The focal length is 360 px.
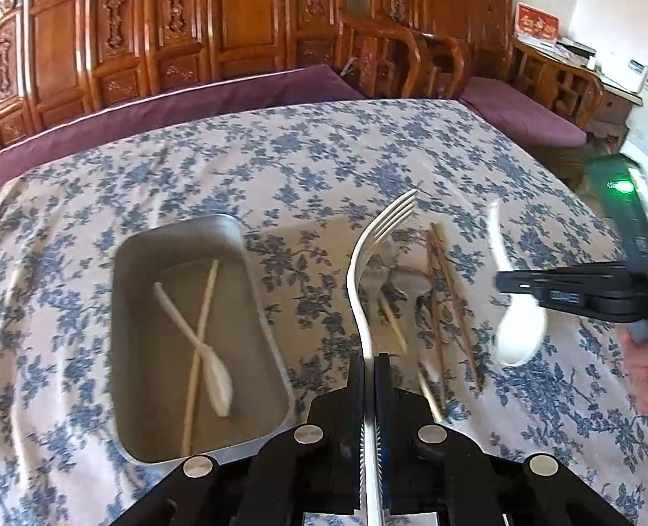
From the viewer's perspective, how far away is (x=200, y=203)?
42.2cm

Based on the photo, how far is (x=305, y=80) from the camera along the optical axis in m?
1.04

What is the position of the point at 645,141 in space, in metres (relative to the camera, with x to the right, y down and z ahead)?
(1.557, -0.641, 1.146)

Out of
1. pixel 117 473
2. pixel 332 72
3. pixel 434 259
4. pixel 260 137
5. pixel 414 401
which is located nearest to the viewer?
pixel 414 401

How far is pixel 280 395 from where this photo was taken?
0.857 feet

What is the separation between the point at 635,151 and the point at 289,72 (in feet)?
5.54

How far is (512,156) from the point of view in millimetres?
556

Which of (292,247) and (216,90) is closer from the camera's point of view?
(292,247)

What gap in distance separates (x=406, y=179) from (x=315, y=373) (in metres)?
0.31

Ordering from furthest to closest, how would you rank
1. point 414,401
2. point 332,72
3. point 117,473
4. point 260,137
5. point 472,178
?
point 332,72, point 260,137, point 472,178, point 117,473, point 414,401

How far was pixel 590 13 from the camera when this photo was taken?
3.792 feet

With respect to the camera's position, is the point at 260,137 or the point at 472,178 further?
the point at 260,137

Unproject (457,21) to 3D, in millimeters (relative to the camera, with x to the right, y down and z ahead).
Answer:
(520, -1027, 1170)

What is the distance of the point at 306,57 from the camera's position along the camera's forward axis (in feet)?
3.73

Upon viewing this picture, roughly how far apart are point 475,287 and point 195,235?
284mm

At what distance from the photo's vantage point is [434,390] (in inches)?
10.42

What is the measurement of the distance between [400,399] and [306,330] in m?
0.21

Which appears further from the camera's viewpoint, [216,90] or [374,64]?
[216,90]

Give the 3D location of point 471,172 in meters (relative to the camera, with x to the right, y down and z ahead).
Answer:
(0.221, -0.140, 0.498)

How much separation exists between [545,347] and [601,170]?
0.20m

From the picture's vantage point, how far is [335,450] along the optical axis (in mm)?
79

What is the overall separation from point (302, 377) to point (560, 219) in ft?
1.40

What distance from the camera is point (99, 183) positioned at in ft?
1.50
